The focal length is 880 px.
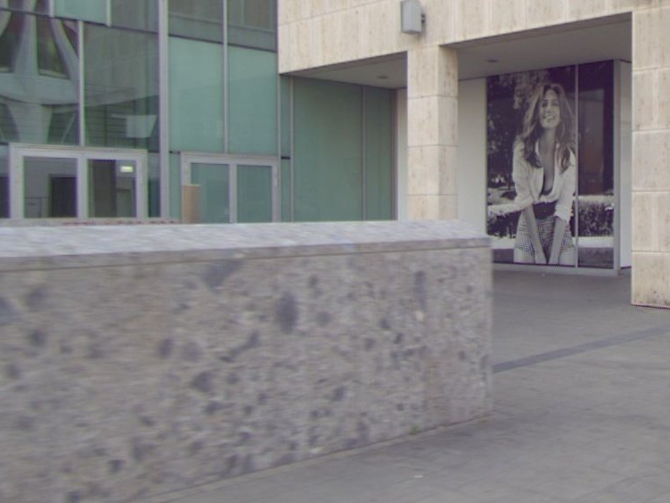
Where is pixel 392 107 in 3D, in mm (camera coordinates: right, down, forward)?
(1417, -3334, 21414)

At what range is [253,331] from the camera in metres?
5.26

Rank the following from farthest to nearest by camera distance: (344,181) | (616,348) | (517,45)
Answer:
(344,181) → (517,45) → (616,348)

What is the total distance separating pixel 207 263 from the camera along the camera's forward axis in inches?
200

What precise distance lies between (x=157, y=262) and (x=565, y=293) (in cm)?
969

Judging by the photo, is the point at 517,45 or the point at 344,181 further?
the point at 344,181

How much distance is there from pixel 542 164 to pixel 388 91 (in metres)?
4.91

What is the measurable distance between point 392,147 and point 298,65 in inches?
138

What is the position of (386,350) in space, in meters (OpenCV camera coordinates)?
(0.35, 0.63, 5.91)

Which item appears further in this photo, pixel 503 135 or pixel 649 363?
pixel 503 135

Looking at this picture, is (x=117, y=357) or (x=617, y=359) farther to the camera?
(x=617, y=359)

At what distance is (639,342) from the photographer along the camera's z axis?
30.1ft

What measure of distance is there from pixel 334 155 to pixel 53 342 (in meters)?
16.1

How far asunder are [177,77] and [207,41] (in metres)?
0.99

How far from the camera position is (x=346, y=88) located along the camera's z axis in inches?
812

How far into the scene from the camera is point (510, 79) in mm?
18632

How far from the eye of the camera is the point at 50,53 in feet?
148

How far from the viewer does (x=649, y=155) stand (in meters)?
12.2

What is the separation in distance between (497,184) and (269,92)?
5.22 m

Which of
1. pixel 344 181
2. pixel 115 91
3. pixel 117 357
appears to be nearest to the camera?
pixel 117 357

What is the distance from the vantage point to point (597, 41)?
15310 millimetres

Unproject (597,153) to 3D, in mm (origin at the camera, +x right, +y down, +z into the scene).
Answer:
(5163, -1855, 16900)

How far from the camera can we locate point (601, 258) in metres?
16.9
